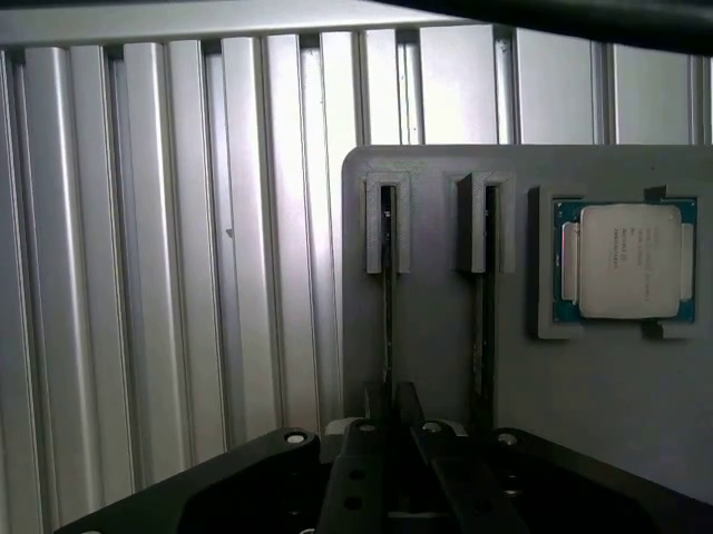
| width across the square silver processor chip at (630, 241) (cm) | 3.7 |
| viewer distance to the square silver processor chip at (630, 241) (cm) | 15.9 |
